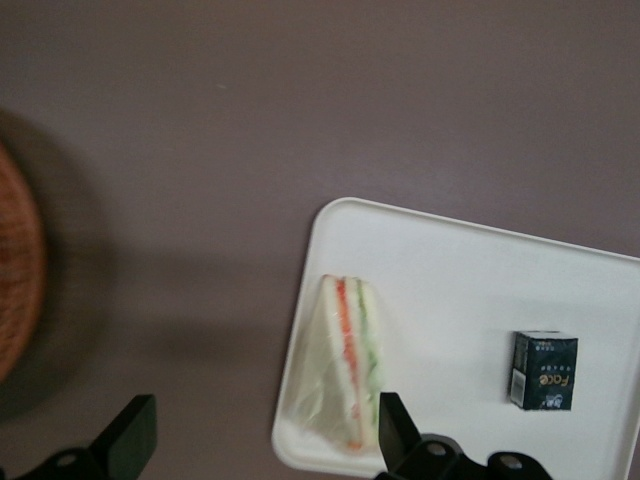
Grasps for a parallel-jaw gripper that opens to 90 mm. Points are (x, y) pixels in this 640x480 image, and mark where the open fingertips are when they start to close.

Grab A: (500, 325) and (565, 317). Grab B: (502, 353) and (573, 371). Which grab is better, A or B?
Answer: B

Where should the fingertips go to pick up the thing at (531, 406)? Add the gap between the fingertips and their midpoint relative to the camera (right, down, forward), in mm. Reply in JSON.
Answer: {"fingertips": [[500, 366], [576, 334]], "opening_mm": 86, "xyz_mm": [217, 106, 388]}

